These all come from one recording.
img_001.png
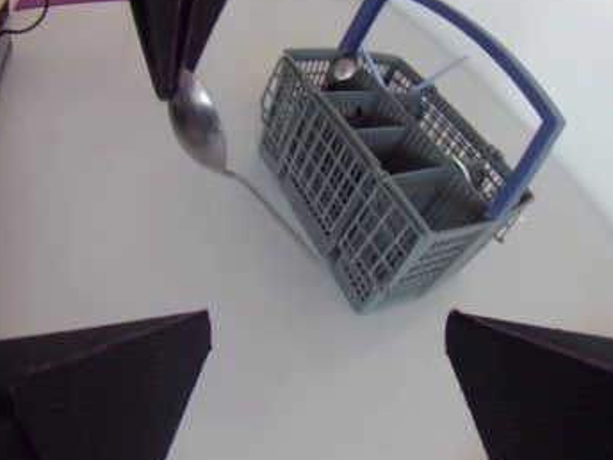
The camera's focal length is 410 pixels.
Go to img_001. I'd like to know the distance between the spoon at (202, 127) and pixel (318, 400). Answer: About 8.9 inches.
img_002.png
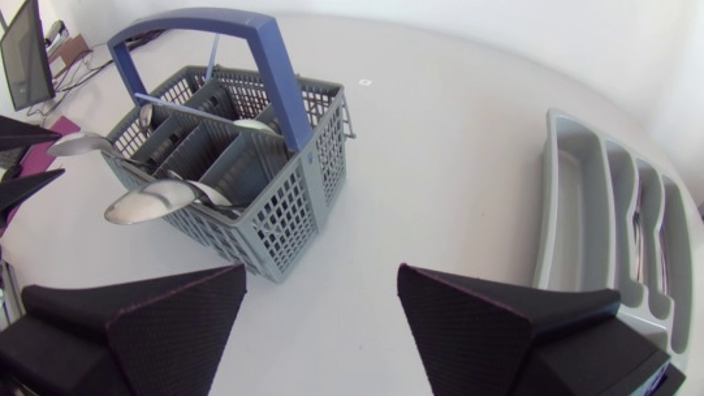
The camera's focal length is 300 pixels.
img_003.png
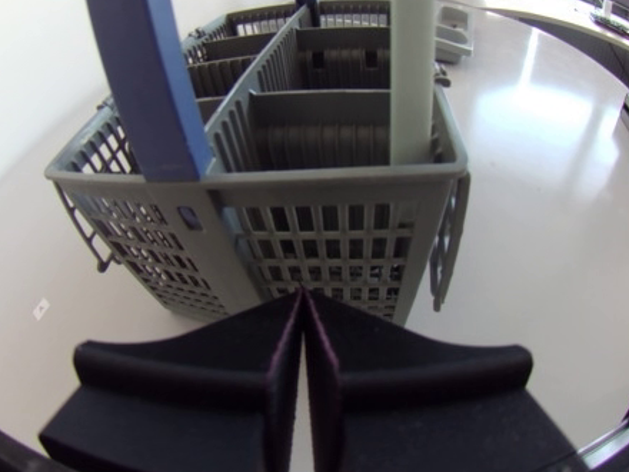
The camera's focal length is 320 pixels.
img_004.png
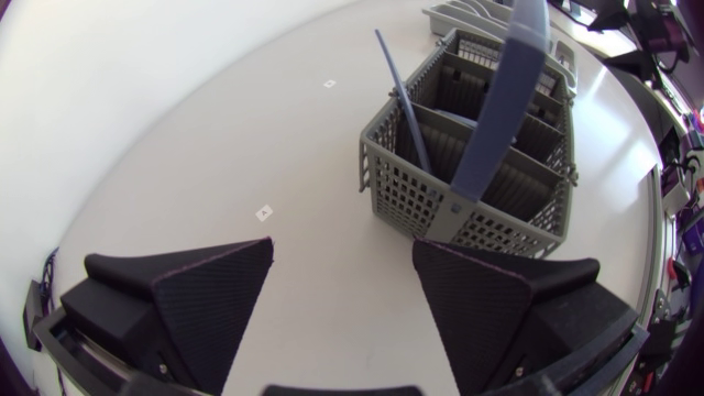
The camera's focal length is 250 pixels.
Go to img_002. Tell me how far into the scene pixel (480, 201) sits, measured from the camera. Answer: Maybe 12.0 inches.
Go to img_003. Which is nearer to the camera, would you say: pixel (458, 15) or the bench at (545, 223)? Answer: That would be the bench at (545, 223).
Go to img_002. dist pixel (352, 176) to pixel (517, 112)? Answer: 11.2 inches
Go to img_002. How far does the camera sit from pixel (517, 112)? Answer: It's roughly 15.5 inches from the lens.
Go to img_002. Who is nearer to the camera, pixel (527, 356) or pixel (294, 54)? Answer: The closer one is pixel (527, 356).
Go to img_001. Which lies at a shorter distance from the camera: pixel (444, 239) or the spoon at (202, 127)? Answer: Should be the spoon at (202, 127).
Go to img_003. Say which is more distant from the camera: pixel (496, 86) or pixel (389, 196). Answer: Pixel (496, 86), it's more distant.
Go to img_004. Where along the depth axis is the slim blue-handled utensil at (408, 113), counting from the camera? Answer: The camera is 7.0 inches from the slim blue-handled utensil at (408, 113).
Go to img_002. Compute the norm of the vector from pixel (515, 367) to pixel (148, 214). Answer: approx 5.8 inches
